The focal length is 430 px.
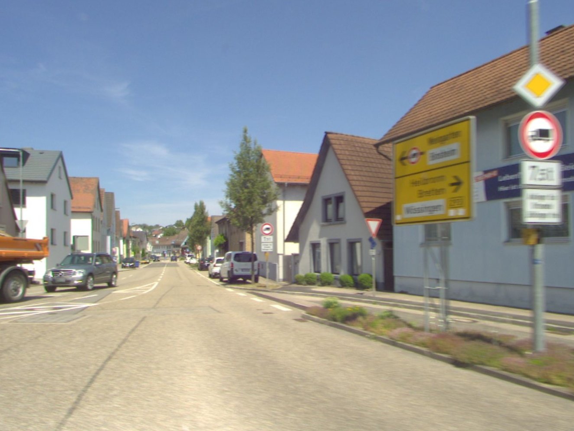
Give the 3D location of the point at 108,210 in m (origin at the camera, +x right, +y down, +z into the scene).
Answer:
(-30.39, -0.83, 71.14)

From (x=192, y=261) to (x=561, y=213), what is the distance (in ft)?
244

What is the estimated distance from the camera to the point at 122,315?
32.5 feet

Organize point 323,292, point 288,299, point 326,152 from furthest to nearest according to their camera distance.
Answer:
point 326,152 → point 323,292 → point 288,299

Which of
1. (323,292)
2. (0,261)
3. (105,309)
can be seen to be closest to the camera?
(105,309)

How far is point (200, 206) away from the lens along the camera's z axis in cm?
5637

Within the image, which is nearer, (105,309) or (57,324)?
(57,324)

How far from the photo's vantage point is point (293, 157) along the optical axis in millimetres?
35721

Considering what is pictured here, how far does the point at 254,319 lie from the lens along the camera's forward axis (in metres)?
10.0

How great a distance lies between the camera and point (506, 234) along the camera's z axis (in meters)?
14.1

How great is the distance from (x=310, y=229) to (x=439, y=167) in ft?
57.5

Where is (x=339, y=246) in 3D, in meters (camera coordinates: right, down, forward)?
(2.71, 1.56, 22.00)

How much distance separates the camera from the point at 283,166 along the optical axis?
1319 inches

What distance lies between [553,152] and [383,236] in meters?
13.7

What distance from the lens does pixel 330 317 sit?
30.3 ft

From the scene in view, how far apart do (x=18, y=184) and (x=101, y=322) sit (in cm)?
2686

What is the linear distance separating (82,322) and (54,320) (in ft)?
2.12

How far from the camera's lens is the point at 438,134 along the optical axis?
7.12 metres

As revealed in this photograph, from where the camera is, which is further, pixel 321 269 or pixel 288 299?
pixel 321 269

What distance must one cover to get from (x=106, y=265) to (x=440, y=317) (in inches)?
576

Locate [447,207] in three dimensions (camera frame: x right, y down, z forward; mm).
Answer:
(2520, -104, 6851)

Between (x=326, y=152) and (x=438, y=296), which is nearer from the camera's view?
(x=438, y=296)

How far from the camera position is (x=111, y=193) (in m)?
73.9
